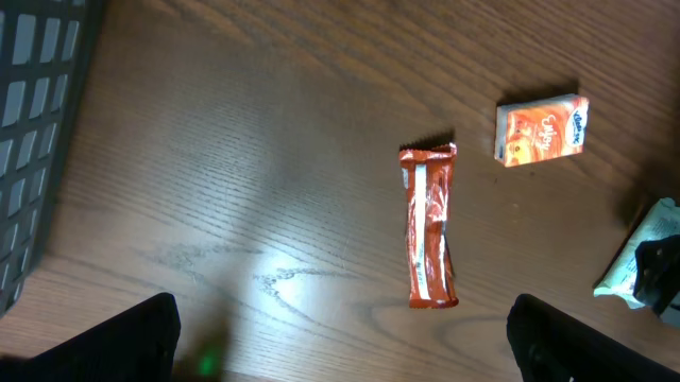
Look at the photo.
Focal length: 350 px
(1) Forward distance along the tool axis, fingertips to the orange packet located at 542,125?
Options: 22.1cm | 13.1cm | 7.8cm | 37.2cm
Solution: 22.1cm
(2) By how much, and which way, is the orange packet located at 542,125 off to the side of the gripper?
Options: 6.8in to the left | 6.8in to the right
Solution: 6.8in to the right
